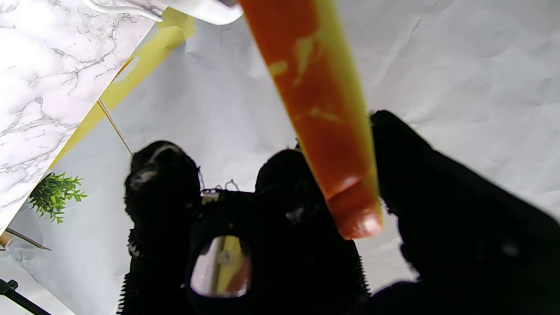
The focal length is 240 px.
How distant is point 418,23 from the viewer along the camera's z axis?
22.41 inches

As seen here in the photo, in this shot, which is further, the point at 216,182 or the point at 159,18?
the point at 216,182

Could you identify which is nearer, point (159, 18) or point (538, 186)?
point (159, 18)

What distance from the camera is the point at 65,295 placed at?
59.4 cm

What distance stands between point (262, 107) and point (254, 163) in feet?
0.542

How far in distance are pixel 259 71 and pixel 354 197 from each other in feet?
2.265

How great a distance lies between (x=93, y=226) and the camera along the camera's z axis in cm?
58.1

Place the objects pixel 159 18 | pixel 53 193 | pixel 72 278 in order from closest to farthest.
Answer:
pixel 159 18 → pixel 53 193 → pixel 72 278

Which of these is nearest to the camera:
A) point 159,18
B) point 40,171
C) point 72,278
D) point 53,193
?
point 159,18

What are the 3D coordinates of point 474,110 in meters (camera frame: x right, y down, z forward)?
(0.472, -0.117, 0.557)

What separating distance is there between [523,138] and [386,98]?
321mm

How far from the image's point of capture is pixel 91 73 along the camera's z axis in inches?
12.96

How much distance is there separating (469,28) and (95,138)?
91.8cm

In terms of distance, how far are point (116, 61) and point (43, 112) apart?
0.381 ft

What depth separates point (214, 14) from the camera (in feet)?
0.438

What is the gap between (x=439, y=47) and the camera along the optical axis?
0.561 meters

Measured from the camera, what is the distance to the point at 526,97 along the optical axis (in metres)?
0.538

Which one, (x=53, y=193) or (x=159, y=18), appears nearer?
(x=159, y=18)

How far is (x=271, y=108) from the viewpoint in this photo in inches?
27.48

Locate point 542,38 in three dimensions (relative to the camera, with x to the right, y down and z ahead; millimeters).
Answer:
(609, -277, 527)

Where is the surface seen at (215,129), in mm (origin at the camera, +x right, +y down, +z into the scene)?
(-157, -82, 649)

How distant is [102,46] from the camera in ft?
1.013

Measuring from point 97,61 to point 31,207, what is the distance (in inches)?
17.86
